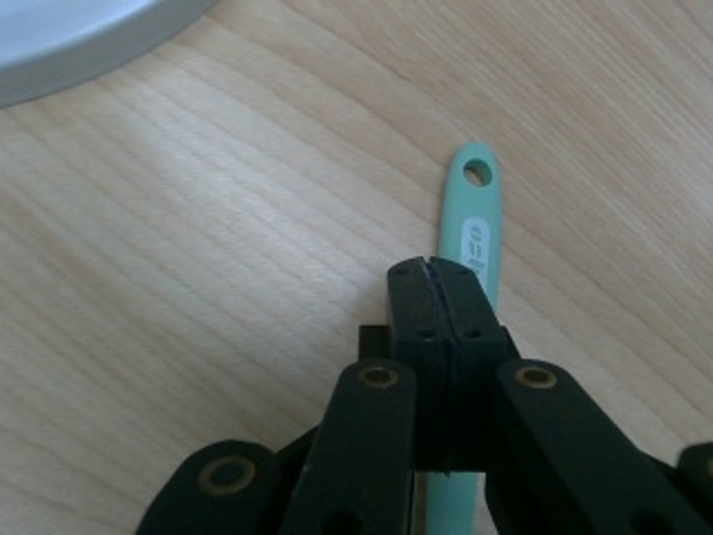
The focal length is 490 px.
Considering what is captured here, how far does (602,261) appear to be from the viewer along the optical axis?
0.413ft

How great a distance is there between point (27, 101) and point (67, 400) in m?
0.067

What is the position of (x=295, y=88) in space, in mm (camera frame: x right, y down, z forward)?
(-15, -45, 122)

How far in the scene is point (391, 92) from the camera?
0.126m

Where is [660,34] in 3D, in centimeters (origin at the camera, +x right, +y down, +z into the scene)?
(9.4, -7.2, 14.3)

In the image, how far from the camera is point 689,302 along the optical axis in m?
0.128

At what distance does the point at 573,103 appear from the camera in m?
0.134

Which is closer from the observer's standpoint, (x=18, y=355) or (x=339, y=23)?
(x=18, y=355)

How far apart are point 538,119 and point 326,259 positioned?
0.071 meters

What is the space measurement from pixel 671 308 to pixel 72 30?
16.0cm

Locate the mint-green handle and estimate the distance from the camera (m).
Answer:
[475,219], 0.102 m

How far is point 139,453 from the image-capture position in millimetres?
102

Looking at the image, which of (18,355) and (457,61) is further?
(457,61)

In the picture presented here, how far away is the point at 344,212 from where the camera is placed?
0.118m

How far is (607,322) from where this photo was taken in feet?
0.404

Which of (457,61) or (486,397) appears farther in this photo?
(457,61)

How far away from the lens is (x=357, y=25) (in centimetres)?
12.8

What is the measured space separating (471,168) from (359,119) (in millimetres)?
32
